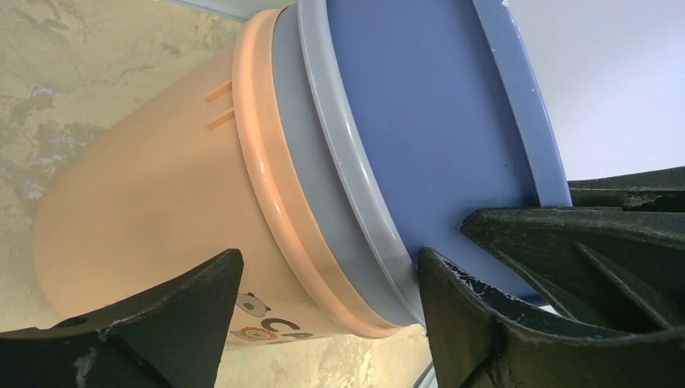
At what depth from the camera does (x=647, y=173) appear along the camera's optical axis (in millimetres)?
118

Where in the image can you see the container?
(153, 186)

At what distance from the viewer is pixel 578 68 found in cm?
57.4

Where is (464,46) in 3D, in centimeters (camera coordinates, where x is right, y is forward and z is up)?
(4.0, 11.9, 5.2)

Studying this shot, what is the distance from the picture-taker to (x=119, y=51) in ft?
1.299

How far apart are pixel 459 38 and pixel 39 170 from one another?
0.377m

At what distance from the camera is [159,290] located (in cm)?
9.4

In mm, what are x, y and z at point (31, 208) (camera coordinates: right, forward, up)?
(-280, 304, -10)

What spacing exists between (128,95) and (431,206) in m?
0.400

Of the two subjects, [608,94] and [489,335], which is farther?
[608,94]

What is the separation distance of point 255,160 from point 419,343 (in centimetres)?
69.7

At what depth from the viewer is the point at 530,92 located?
0.111 metres

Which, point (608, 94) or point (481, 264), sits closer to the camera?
point (481, 264)

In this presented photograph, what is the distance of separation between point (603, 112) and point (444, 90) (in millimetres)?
598

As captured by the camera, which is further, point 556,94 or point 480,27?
point 556,94

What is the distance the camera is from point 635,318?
11.7 centimetres

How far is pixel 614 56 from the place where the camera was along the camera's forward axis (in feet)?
1.791

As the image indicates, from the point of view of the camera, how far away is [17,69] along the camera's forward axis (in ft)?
1.051
